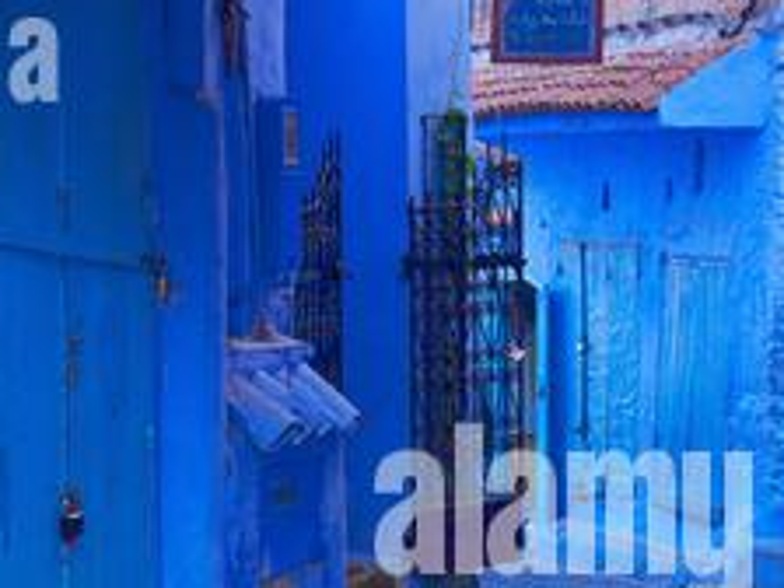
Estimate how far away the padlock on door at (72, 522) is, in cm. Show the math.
Edges: (72, 490), (72, 546)
True span ≈ 14.0 cm
Apparent span = 546 − 490 = 56 px
Focal length ≈ 2420 px
Depth = focal length × true span ÷ apparent span = 2420 × 14.0 ÷ 56 = 605.0 cm
